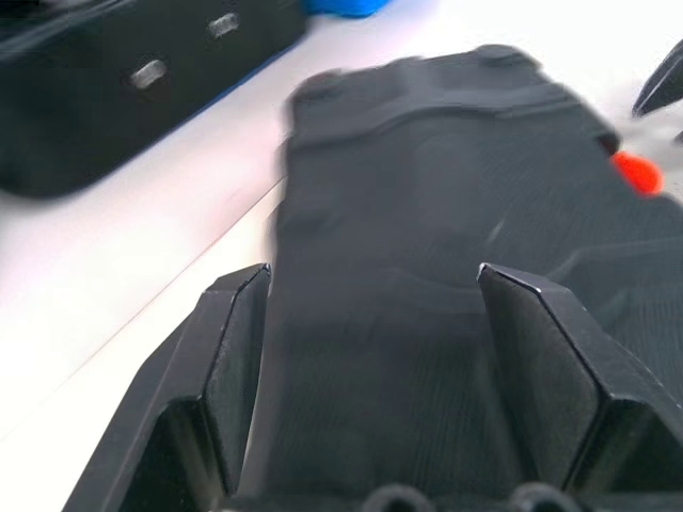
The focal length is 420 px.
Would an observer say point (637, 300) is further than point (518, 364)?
Yes

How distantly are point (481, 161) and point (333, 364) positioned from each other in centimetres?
9.7

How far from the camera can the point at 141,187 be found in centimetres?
29.7

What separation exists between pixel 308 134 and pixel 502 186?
0.333 feet

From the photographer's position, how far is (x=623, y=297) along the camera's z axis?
113mm

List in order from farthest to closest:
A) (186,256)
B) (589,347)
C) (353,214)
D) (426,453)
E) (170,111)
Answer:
(170,111), (186,256), (353,214), (426,453), (589,347)

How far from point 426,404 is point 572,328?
0.04 meters

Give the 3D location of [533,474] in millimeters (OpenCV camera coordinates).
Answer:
(36, 41, 78)

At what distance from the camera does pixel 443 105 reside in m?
0.19

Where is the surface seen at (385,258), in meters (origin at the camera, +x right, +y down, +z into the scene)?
(0.014, 0.000, 0.132)

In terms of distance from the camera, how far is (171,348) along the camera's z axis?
6.8cm

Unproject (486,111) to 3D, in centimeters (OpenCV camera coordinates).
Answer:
(6.3, -6.4, 18.3)

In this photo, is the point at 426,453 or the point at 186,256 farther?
the point at 186,256

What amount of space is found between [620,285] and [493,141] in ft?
0.25

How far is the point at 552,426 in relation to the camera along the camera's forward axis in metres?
0.07

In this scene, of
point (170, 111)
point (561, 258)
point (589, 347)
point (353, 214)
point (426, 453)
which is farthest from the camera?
point (170, 111)

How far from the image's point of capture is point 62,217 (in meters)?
0.28

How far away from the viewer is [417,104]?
0.20m

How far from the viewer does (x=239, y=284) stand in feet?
0.27

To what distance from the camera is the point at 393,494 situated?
0.05 m

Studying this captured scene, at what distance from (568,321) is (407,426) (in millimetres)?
46

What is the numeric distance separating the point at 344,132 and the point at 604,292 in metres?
0.13

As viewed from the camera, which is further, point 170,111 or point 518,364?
point 170,111
